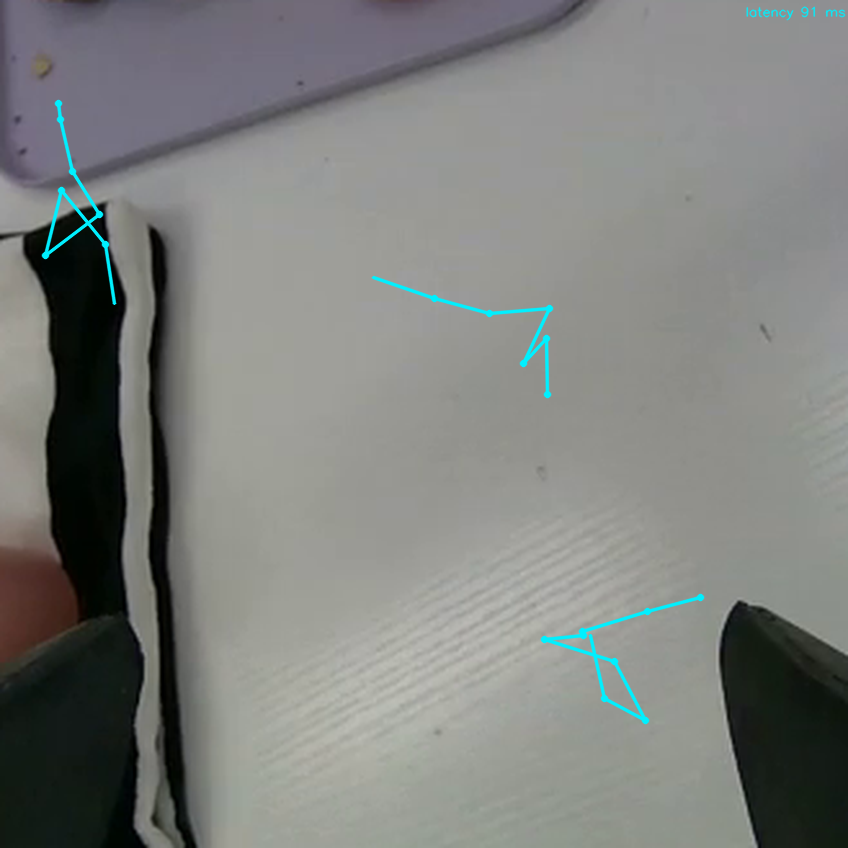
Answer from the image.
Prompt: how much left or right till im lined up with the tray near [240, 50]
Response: left: 8.7 cm

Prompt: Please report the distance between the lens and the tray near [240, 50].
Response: 42.9 cm

